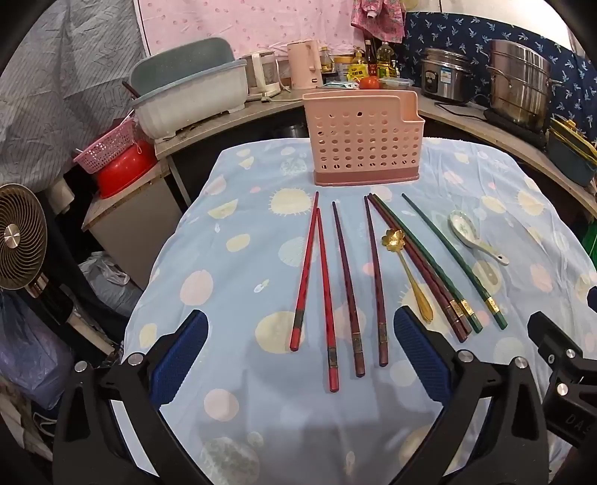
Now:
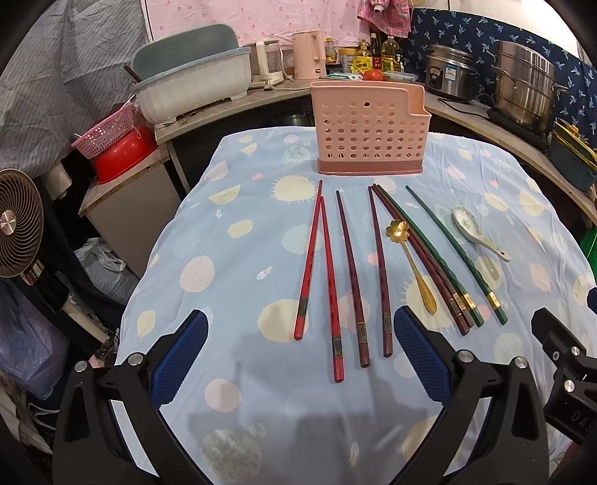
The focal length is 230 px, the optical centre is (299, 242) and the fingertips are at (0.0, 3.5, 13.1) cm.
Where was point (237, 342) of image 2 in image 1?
[235, 353]
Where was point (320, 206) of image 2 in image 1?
[316, 218]
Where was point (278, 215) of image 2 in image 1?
[274, 228]
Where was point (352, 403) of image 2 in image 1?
[348, 413]
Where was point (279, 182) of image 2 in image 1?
[276, 195]
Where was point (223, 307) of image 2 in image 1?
[222, 318]
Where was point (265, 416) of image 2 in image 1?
[265, 424]
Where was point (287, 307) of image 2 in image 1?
[284, 319]
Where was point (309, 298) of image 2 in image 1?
[305, 310]
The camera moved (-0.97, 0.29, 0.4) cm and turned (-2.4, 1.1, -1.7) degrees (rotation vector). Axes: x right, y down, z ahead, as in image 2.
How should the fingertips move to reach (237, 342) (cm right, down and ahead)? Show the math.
Match in image 1: (235, 353)
Lens distortion: too large to triangulate
Depth by eye ~ 18.8 cm
Right of the camera ~ -5.5 cm
Down from the camera ~ 9.0 cm
Offset = (right, down, depth) - fingertips = (-5.5, 9.0, 18.8) - (0.0, 3.5, 13.1) = (-5.5, 5.5, 5.7) cm
Between the fingers? no
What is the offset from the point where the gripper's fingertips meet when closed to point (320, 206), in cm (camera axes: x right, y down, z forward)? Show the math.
Match in image 1: (316, 218)
Lens distortion: small
With the camera's turn undone = (316, 218) rotated by (2.4, -1.1, 1.7) degrees = (312, 209)
Disparity in x = 312 - 320 = -8 px, too small to triangulate
Depth by eye ~ 30.3 cm
Right of the camera = (x - centre x) * depth / focal length = (320 - 299) * 30.3 / 230 = 2.8 cm
Down from the camera = (y - centre y) * depth / focal length = (206 - 242) * 30.3 / 230 = -4.7 cm
Offset = (right, down, depth) - fingertips = (2.8, -4.7, 30.3) - (0.0, 3.5, 13.1) = (2.8, -8.2, 17.2) cm
Between the fingers? no
